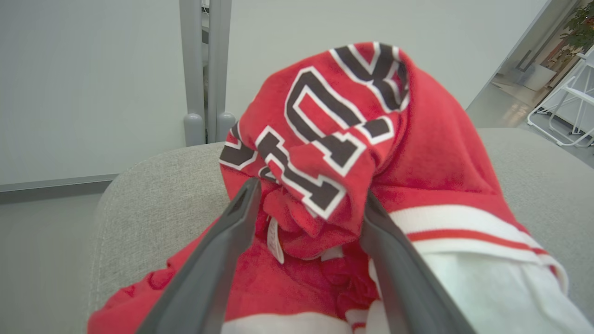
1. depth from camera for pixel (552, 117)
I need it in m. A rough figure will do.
Roughly 2.07 m from the viewpoint.
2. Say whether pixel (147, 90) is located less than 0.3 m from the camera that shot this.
no
